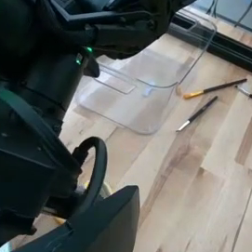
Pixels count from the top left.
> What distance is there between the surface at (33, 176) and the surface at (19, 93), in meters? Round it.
It's about 0.07 meters.
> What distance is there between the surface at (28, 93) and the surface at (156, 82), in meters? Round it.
It's about 0.39 meters.
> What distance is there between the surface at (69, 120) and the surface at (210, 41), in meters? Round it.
It's about 0.39 meters.
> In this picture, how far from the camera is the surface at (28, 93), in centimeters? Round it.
Roughly 22 centimeters.
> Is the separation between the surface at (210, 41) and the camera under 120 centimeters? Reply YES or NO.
YES.
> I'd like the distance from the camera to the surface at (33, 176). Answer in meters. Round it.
About 0.17 meters.
